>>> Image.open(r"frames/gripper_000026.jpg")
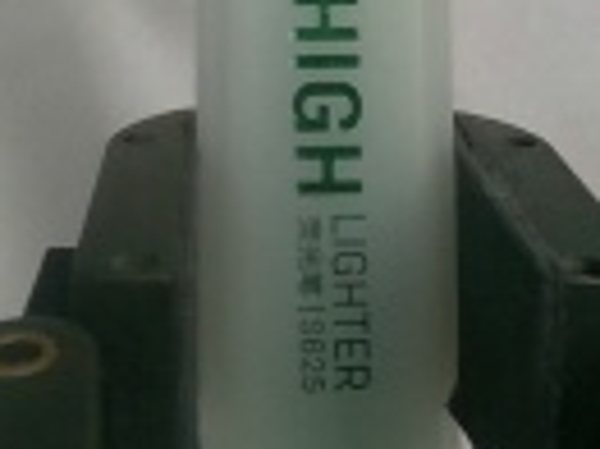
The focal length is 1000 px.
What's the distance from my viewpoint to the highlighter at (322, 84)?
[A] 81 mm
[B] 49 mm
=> A
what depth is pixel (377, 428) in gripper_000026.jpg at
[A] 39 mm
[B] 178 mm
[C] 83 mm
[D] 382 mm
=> C
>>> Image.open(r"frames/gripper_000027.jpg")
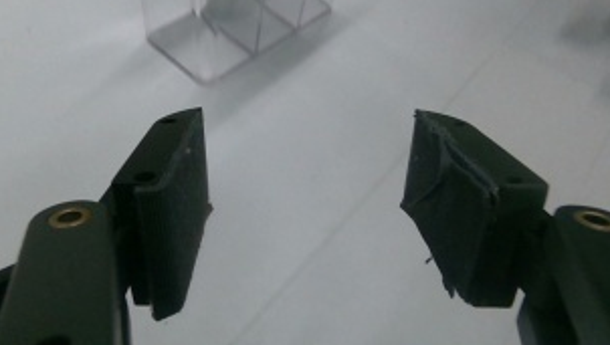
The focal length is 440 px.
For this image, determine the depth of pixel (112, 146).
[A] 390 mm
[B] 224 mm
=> B
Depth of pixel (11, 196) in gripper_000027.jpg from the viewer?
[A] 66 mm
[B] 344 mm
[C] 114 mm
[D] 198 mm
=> D
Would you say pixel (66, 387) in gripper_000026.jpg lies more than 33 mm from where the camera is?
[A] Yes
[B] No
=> A
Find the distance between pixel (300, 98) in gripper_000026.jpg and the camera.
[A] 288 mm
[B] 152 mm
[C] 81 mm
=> C
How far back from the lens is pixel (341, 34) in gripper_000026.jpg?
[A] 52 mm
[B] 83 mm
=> B
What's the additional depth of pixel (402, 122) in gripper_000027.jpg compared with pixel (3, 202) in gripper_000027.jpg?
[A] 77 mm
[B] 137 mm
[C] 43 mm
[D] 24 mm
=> A
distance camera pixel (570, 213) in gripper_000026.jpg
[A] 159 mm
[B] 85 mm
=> B
